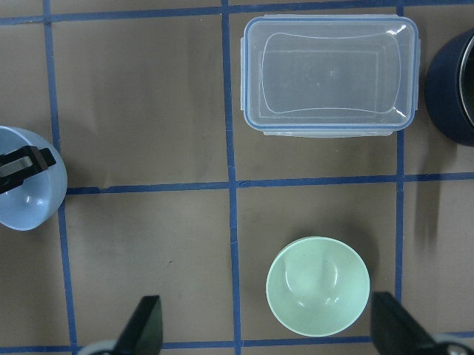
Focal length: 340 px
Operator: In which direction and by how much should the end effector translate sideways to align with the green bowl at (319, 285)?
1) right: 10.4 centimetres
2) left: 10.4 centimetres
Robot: 1) right: 10.4 centimetres
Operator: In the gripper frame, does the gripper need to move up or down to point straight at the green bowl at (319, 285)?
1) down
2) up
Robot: 1) down
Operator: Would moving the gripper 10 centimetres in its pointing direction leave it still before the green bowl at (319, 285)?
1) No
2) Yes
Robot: 2) Yes
